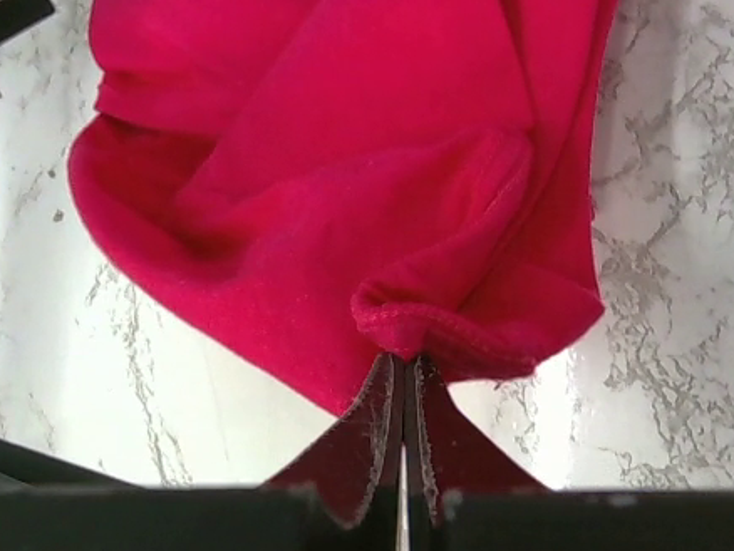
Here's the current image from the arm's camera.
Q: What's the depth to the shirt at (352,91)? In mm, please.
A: It's 213 mm away.
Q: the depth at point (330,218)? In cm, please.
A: 18 cm, roughly.
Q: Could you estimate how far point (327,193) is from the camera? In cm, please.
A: It's about 19 cm away.
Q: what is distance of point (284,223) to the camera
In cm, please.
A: Roughly 19 cm.
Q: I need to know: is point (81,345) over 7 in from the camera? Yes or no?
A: Yes
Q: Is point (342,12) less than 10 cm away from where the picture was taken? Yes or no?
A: No
